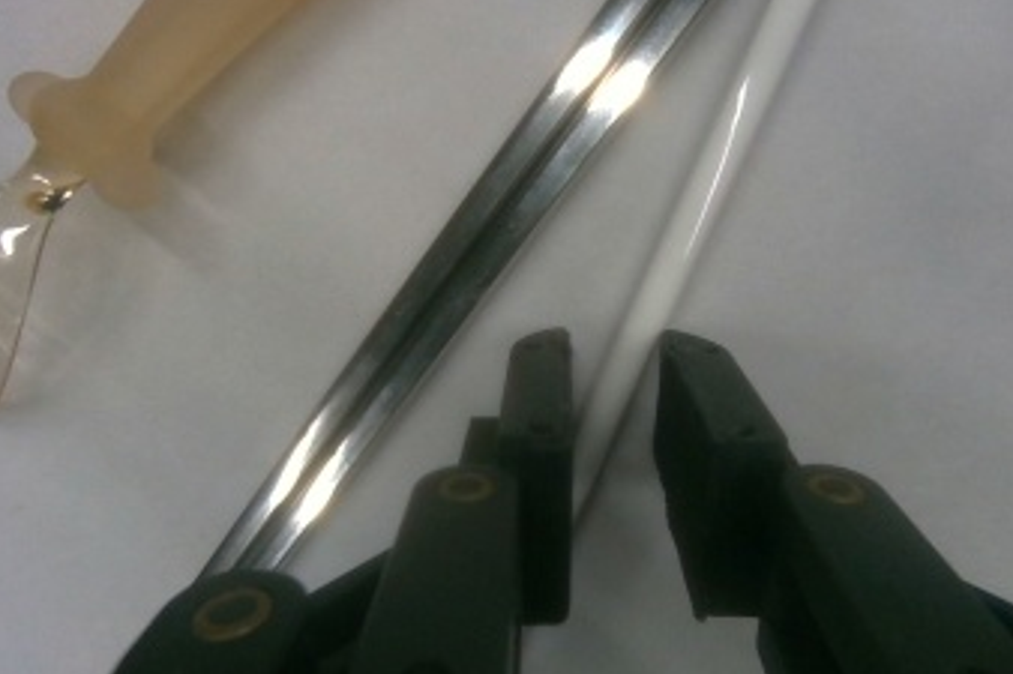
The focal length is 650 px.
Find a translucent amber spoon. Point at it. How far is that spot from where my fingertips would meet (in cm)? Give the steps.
Where the fingertips would meet: at (608, 376), depth ~ 11.2 cm
Translucent amber spoon: at (97, 115), depth ~ 9.7 cm
Forward = object depth - fingertip depth = 9.7 - 11.2 = -1.5 cm
Right of the fingertips ~ -7.8 cm
Down from the fingertips ~ -4.0 cm
Distance = sqrt(forward**2 + right**2 + down**2) = sqrt((-1.5)**2 + (-7.8)**2 + (-4.0)**2) = 8.9 cm
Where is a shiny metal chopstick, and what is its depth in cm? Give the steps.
Position in the image: (448, 298)
Edge pixels: (430, 253), (483, 292)
Apparent span = sqrt((483 - 430)**2 + (292 - 253)**2) = 66 px
Physical span ~ 1.1 cm
Depth = focal length * physical span / apparent span = 650 * 1.1 / 66 = 10.8 cm
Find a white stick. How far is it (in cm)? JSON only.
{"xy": [726, 160], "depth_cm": 10.8}
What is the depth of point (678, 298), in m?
0.11
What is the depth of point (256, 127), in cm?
11.0
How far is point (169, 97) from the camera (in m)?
0.10
